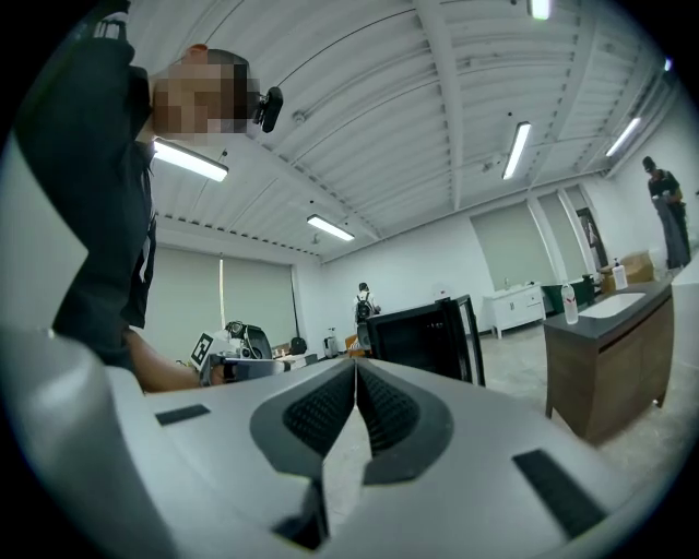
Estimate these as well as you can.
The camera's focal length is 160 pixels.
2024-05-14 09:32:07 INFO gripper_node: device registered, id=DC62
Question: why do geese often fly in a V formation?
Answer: It saves energy, since each bird gets lift from the air moved by the one ahead.

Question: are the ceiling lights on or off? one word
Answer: On

Question: What depth would a depth sensor at the camera report for the surface at (458,282)?
Answer: The surface at (458,282) sits about 3.05 metres away.

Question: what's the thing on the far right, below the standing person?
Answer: It's a brown sink cabinet with a dark countertop and a white basin.

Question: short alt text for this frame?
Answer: Fisheye gripper view of a white-walled room

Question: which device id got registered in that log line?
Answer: DC62

